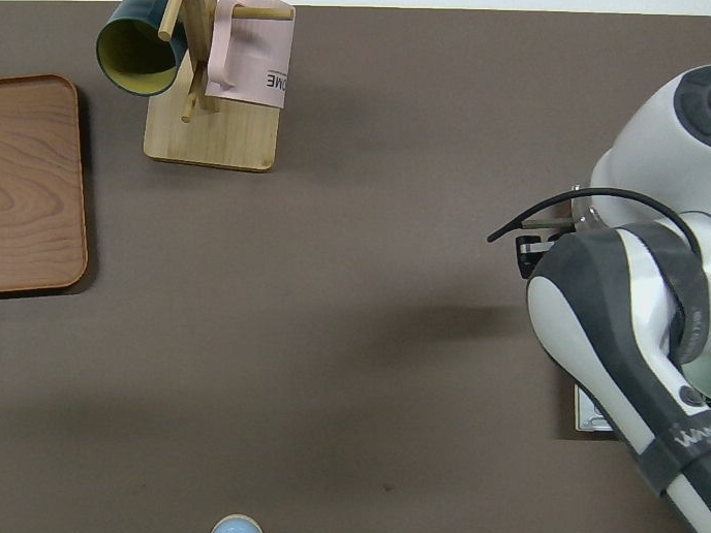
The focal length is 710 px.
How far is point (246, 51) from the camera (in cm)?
67.9
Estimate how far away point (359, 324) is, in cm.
85.0
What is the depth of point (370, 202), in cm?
87.1
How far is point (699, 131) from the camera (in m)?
0.423
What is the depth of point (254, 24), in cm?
67.2
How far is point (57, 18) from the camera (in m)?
0.882
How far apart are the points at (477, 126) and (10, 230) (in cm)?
58.7
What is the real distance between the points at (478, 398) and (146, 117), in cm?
53.0
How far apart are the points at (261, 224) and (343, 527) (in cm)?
37.6
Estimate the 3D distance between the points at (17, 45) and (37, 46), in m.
0.026
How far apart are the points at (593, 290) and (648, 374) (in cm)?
5.9
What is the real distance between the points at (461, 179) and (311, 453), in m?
0.384
